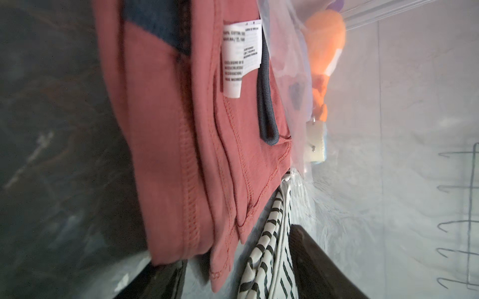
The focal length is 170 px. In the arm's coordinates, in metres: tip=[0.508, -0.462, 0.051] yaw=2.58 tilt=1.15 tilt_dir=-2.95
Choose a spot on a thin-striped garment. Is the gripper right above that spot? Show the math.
Thin-striped garment: at (269, 248)
Spot straight below the gripper: (239, 240)
Error right in the picture ~ 0.087 m
Error up in the picture ~ -0.031 m
Picture right, in the arm's axes = (cos(yaw), sin(yaw)) = (cos(2.58), sin(2.58)) = (-0.846, 0.533)
Picture up, in the arm's axes = (-sin(yaw), cos(yaw)) = (-0.533, -0.846)
Move = error right * picture right + error up * picture up = 0.087 * (-0.846, 0.533) + (-0.031) * (-0.533, -0.846) = (-0.057, 0.073) m
Target = tip + move = (0.508, -0.462) + (-0.057, 0.073) = (0.451, -0.389) m
Length of the move = sqrt((-0.057)**2 + 0.073**2) = 0.093 m
Lined up (within 0.02 m)? 0.093 >= 0.02, so no
